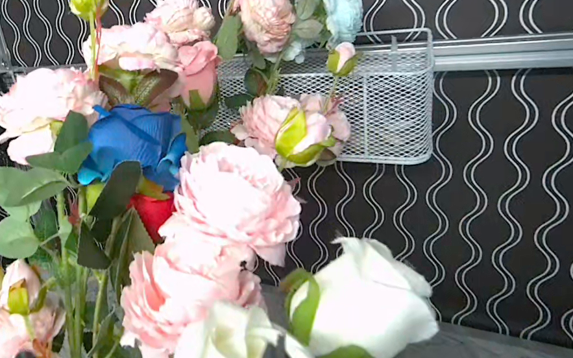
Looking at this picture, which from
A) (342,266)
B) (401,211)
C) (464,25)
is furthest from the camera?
(401,211)

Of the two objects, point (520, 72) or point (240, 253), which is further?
point (520, 72)

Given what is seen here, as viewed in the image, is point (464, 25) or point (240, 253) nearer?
point (240, 253)

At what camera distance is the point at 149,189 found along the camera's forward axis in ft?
0.807

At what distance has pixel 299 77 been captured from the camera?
51.5cm

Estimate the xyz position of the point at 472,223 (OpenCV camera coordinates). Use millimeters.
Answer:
(242, 52, 734)

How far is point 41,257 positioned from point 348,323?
195 millimetres

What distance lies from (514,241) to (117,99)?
0.621 metres

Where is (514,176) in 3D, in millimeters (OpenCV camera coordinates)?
(278, -9, 691)

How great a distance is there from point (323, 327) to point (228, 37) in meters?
0.307

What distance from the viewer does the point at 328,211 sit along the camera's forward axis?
0.780 metres

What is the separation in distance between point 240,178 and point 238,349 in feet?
0.315

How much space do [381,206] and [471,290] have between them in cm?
16.6

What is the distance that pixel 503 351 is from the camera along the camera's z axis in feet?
2.451

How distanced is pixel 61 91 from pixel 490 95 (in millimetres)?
563

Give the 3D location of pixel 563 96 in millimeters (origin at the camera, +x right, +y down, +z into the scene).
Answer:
(308, -97, 634)

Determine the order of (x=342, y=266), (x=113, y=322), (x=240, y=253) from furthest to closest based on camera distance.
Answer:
(x=113, y=322) → (x=240, y=253) → (x=342, y=266)

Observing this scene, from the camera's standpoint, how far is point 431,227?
0.751 m

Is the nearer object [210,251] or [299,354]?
[299,354]

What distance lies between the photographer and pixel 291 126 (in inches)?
10.36

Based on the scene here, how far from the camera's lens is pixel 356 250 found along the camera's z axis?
0.689 feet

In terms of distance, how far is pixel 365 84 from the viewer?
52.2 cm

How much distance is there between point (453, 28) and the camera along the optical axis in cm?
61.6
